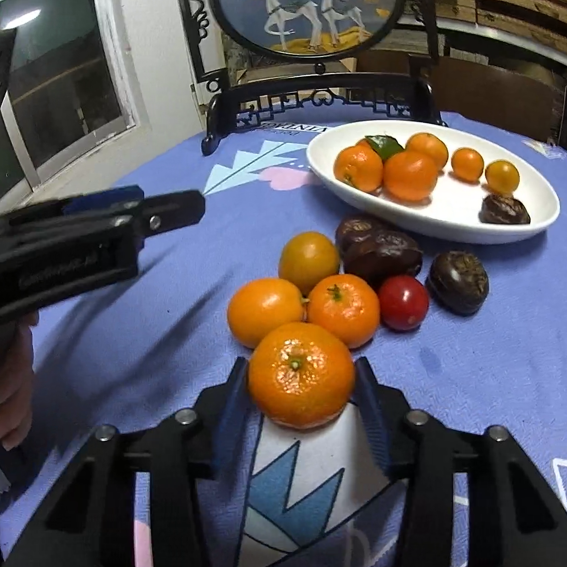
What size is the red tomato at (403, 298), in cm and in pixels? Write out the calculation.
Physical size ≈ 3.0 cm
Opposite edges: (400, 275), (408, 332)
Size in pixels = √((408 - 400)² + (332 - 275)²) = 58 px
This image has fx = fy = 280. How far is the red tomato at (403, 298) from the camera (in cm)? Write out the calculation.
Depth = focal length × physical size / size in pixels = 280 × 3.0 / 58 = 14.5 cm
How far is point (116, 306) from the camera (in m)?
0.187
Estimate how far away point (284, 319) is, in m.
0.131
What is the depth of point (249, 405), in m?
0.130
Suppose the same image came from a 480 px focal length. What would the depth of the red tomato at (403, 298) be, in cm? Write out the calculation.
Depth = focal length × physical size / size in pixels = 480 × 3.0 / 58 = 24.8 cm
